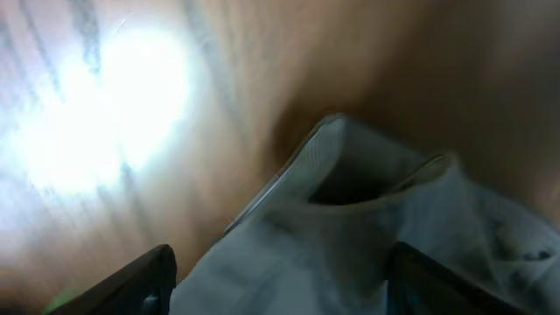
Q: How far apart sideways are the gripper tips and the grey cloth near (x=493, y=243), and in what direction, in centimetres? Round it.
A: right 12
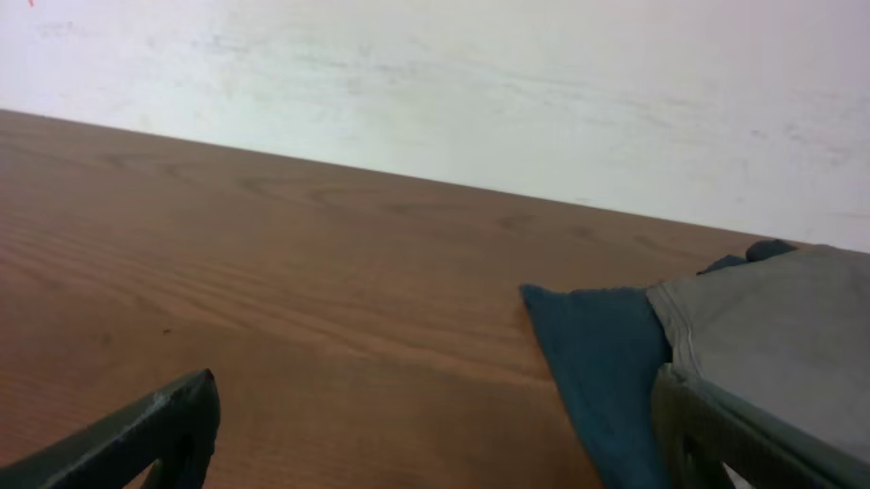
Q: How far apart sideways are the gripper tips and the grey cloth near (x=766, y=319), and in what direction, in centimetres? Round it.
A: right 26
